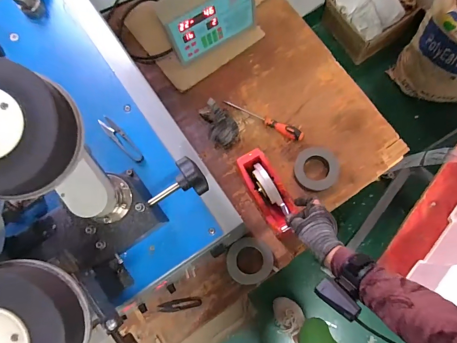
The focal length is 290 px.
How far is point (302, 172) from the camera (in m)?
0.685
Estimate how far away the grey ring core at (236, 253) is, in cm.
67.1
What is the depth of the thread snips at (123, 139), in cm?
50.0
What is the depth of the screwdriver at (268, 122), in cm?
72.9
